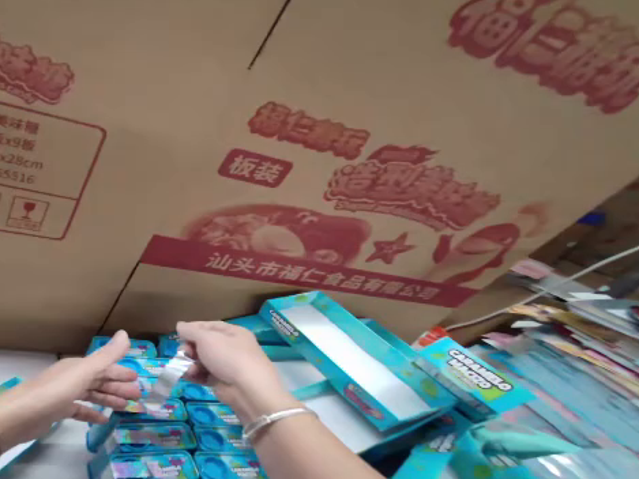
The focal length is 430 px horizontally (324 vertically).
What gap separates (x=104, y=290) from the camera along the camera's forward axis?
1.543 feet

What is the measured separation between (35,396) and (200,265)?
0.289 meters

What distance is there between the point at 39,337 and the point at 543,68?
0.642 metres

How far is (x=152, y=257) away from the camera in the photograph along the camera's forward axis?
0.462 meters

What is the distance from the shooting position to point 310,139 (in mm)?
461

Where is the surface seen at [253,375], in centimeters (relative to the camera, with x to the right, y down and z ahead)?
(-4.4, 13.7, 32.8)

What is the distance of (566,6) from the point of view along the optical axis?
497mm

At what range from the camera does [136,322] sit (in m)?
0.510

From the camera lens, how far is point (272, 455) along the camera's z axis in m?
0.289

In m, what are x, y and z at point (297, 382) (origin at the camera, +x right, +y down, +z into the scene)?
(-0.023, 0.242, 0.573)

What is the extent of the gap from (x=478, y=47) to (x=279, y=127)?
183mm

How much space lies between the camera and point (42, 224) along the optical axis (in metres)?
0.367

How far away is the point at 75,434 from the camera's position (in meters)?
0.400

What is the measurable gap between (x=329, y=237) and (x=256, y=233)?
0.334 feet

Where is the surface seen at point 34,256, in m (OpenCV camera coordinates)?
(-0.287, 0.019, 0.385)

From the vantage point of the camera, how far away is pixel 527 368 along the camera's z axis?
0.919 metres
